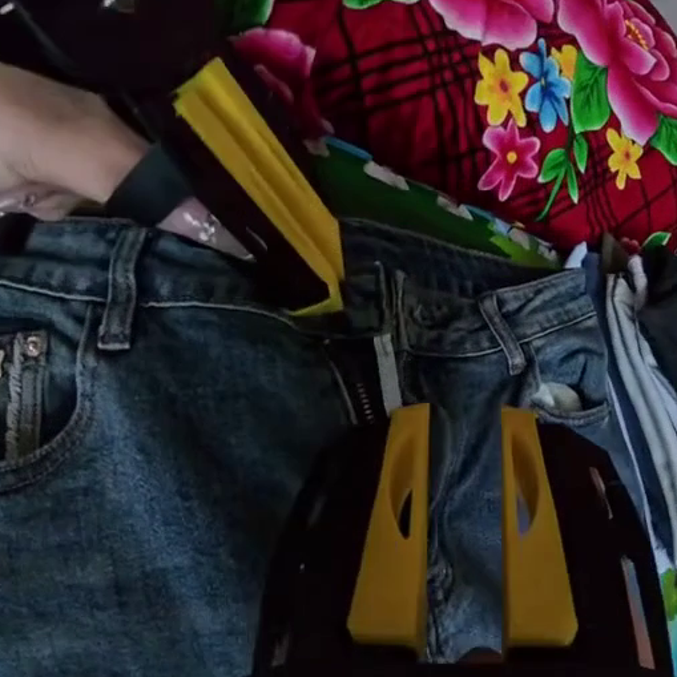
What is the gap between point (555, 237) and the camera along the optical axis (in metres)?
0.380

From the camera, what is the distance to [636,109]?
329 mm

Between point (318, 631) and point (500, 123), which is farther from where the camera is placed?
point (500, 123)

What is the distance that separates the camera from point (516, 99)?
0.950 ft

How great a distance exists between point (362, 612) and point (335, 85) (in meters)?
0.298

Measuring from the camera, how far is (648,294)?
298 mm

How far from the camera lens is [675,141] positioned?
338 millimetres

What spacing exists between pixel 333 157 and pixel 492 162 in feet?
0.473

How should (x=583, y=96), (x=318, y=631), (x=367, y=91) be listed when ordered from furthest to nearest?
1. (x=583, y=96)
2. (x=367, y=91)
3. (x=318, y=631)

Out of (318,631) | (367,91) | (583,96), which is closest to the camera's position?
(318,631)

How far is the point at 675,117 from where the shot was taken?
1.091 ft

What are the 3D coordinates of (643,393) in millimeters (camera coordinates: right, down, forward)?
(316, 47, 299)

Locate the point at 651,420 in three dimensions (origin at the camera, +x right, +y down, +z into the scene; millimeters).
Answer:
(323, 76, 289)

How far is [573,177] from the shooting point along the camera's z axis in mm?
335

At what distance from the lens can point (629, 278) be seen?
325mm

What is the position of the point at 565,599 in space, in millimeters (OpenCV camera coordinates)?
(38, 46, 46)

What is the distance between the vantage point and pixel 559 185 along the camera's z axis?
335 millimetres

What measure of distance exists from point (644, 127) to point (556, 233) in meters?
0.206

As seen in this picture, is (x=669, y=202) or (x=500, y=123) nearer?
(x=500, y=123)

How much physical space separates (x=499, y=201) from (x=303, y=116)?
0.663 ft

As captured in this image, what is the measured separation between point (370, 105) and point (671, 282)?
0.340m

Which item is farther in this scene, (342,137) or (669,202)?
(669,202)

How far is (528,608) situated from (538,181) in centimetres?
38.7
